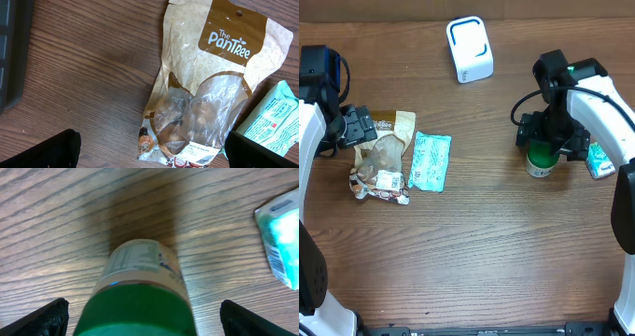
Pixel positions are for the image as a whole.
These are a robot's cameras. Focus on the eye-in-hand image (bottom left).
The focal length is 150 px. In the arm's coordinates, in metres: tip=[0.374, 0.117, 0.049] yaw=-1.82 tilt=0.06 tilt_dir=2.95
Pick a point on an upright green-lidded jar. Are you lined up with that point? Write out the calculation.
Upright green-lidded jar: at (140, 294)
Where the gripper would land: (148, 260)
Offset right in the image ≈ -0.003 m
Offset up in the image ≈ 0.024 m (as if seen from straight overhead; perspective puts the point's pixel below the landing spot)
Image right, in the arm's axes = (cos(yaw), sin(yaw)) = (cos(-1.82), sin(-1.82)) = (-0.247, -0.969)
Image up, in the arm's axes = (-sin(yaw), cos(yaw)) = (0.969, -0.247)
Move = offset right * image right + offset up * image up = -0.003 * (-0.247, -0.969) + 0.024 * (0.969, -0.247) = (0.024, -0.003) m
New position = tip + move = (0.374, 0.117) + (0.024, -0.003) = (0.398, 0.114) m
Distance to move = sqrt(0.024^2 + (-0.003)^2) = 0.024 m
Lined up (within 0.02 m)? 0.024 >= 0.02, so no
